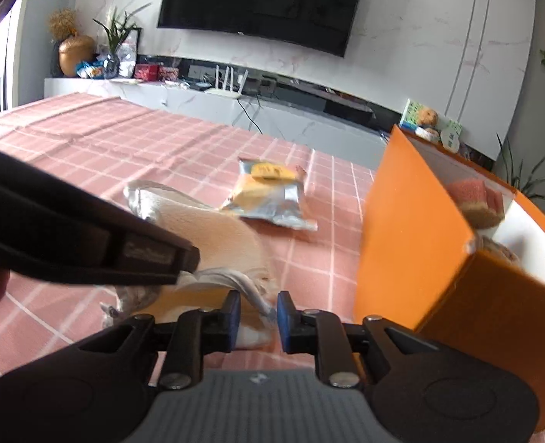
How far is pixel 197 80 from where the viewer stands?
5.404ft

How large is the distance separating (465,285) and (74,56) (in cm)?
243.5

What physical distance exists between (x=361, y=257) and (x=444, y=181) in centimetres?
18.5

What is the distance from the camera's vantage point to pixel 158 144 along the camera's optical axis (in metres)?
0.383

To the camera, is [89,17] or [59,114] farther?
[89,17]

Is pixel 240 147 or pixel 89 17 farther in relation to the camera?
pixel 89 17

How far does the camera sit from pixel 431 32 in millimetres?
1196

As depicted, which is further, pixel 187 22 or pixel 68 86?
pixel 68 86

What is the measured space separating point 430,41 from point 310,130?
0.939 meters

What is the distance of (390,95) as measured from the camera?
4.755 ft

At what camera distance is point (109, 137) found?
0.379 m

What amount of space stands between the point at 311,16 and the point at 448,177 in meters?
1.400

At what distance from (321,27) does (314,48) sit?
0.445ft

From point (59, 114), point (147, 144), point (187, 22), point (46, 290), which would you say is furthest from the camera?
point (187, 22)

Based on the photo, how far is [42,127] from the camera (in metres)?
0.370

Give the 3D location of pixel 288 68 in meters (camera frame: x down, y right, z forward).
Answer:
(-0.897, 0.102, 1.514)

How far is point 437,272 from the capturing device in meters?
0.098

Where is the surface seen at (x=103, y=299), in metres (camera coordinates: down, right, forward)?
(0.048, -0.104, 0.151)

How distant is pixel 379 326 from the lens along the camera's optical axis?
9.3 centimetres

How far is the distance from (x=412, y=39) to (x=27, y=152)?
5.795 feet

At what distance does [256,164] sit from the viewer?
1.025ft

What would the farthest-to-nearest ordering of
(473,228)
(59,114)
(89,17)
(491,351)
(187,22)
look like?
(89,17), (187,22), (59,114), (473,228), (491,351)

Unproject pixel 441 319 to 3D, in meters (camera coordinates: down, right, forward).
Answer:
(0.037, 0.065, 0.092)
